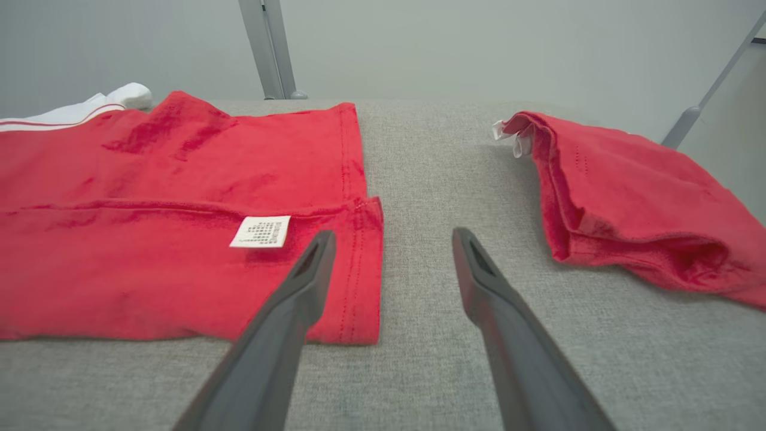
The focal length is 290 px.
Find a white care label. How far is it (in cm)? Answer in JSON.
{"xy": [261, 234], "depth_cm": 16.5}
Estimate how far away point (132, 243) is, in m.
0.179
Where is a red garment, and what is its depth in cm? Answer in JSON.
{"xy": [134, 187], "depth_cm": 21.3}
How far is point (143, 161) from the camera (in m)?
0.230
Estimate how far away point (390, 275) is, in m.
0.172
